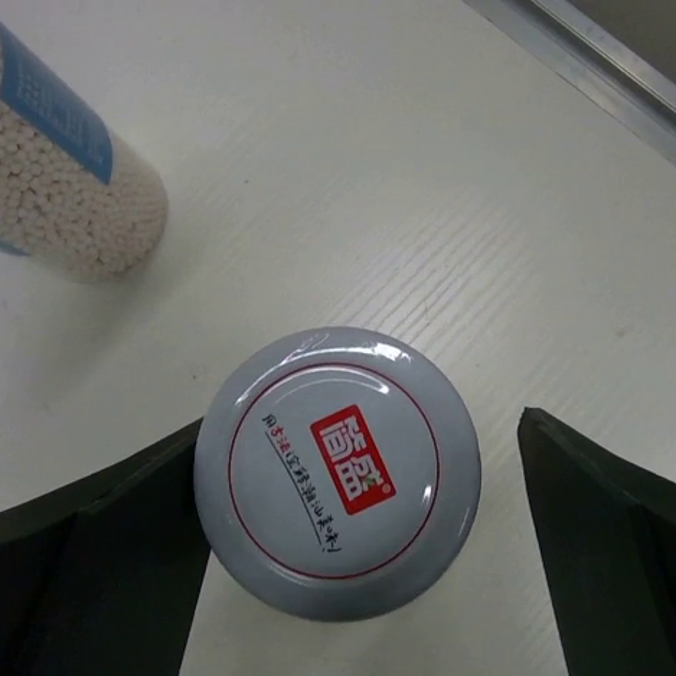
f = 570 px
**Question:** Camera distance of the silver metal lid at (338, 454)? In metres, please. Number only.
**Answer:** 0.109

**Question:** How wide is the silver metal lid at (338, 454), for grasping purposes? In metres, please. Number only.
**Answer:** 0.056

